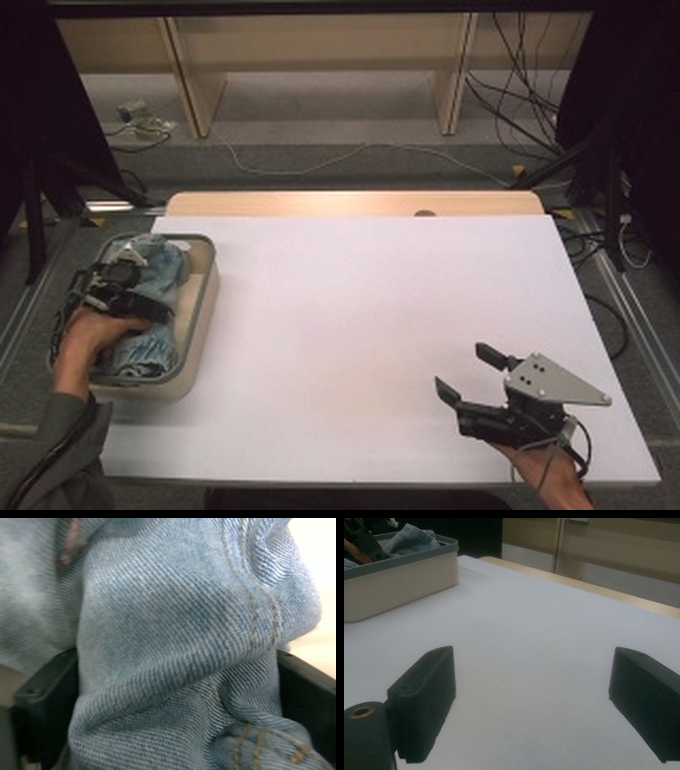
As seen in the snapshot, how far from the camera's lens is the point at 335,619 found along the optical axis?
12.3 cm

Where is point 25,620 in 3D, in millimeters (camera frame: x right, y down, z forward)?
(-52, -9, 79)

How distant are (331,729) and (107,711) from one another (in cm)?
6.5

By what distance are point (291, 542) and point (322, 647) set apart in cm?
7.0

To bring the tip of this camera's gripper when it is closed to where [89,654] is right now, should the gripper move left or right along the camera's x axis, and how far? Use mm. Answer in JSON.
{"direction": "left", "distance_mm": 27}

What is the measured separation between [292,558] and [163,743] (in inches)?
2.62

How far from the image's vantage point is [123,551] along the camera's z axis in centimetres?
6.7

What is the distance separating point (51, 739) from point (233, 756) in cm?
5.3

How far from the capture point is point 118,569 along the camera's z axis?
0.07 metres

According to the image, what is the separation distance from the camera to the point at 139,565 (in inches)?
2.51

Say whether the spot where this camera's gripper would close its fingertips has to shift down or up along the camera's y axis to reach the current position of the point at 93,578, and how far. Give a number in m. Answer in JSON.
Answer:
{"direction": "up", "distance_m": 0.028}

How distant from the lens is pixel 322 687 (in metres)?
0.07

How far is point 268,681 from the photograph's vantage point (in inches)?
2.95

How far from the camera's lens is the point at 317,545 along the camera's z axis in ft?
0.40

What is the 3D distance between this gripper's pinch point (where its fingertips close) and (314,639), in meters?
0.07

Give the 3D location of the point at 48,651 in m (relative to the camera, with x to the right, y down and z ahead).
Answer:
(-0.047, 0.003, 0.086)

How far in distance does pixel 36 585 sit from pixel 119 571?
0.110 ft

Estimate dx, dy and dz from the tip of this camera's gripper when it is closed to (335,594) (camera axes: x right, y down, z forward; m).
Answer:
(0.083, -0.033, 0.007)

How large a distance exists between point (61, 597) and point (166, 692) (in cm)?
5.0

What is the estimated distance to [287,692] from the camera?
0.08 m

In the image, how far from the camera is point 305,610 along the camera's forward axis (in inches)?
2.82

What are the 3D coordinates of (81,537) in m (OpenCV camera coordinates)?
(-0.028, -0.034, 0.071)
